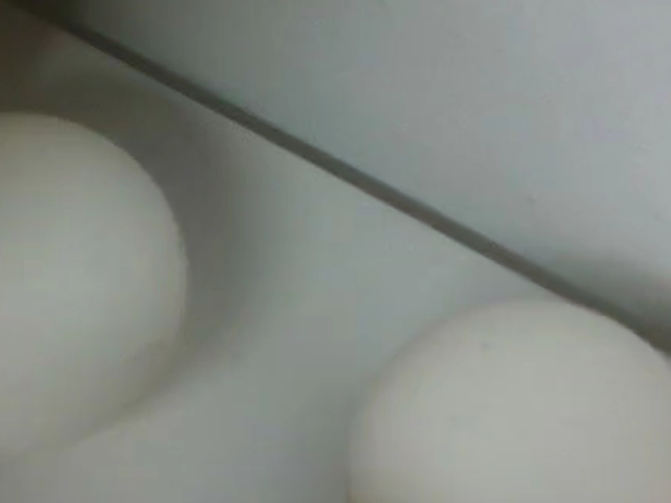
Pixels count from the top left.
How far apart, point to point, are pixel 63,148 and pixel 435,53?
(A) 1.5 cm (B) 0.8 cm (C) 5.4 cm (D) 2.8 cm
(C)
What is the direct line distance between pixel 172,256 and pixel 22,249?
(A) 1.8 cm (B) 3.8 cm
(A)
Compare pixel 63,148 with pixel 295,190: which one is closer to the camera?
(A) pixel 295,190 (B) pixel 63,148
(B)
